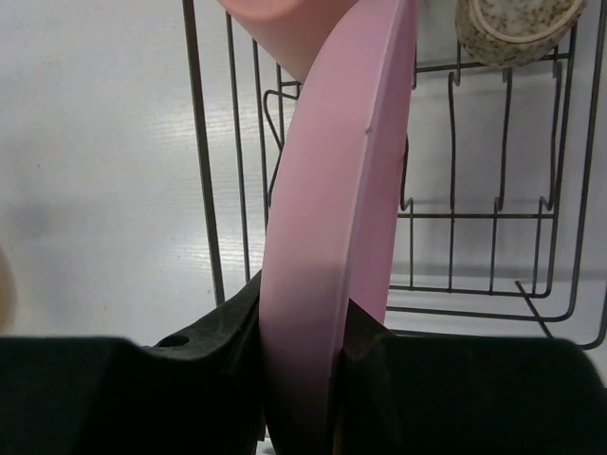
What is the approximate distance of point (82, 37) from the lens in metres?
0.368

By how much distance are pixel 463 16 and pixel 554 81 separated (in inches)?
3.50

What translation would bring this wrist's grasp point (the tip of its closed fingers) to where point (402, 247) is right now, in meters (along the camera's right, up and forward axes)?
(0.085, -0.001, 0.176)

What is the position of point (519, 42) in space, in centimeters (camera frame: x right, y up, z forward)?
(12.4, 10.9, 21.9)

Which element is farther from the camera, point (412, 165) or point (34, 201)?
point (34, 201)

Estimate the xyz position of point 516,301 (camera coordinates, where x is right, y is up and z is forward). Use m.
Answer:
(0.172, -0.064, 0.311)

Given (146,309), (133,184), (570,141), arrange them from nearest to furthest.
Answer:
(570,141) < (133,184) < (146,309)

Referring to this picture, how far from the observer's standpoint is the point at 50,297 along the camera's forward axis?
462 millimetres

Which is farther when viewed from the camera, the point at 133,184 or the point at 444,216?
the point at 133,184

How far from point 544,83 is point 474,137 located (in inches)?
2.33

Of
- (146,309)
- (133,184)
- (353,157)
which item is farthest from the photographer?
(146,309)

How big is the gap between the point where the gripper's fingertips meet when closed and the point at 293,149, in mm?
75

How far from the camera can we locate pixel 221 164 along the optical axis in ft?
1.170

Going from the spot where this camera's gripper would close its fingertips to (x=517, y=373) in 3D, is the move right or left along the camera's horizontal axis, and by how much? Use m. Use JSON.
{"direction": "right", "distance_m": 0.023}

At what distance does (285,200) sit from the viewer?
0.081 m

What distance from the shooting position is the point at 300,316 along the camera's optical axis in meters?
0.078

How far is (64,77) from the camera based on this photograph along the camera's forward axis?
0.384 metres

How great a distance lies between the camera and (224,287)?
386 mm

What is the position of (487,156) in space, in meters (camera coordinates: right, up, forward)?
(0.138, 0.054, 0.292)

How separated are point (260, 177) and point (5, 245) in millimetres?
363

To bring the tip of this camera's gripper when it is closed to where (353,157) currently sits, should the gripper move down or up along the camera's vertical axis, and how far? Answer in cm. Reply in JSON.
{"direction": "up", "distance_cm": 3.2}

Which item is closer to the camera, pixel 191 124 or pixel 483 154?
pixel 483 154

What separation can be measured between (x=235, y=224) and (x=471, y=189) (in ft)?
0.710

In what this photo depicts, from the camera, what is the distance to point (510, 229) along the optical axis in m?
0.299

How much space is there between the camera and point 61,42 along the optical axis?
37.7 cm

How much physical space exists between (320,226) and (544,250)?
11.25 inches

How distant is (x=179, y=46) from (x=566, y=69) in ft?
1.048
